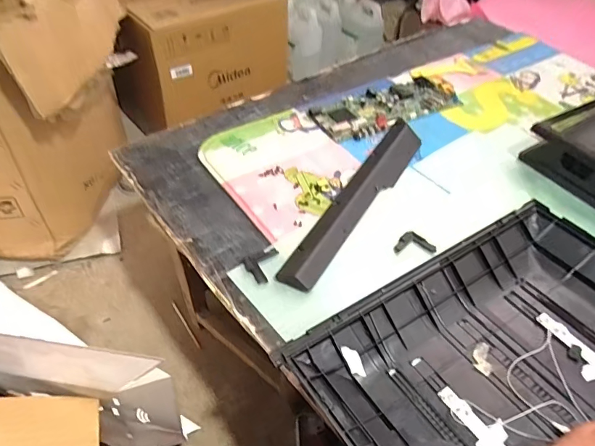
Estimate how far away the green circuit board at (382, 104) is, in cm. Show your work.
Edges: (321, 129), (450, 85)
Physical size ≈ 24.6 cm
Size in pixels = √((450 − 321)² + (129 − 85)²) = 136 px
Focal length ≈ 420 px
Distance from the camera = focal length × physical size / size in pixels = 420 × 24.6 / 136 = 76.0 cm
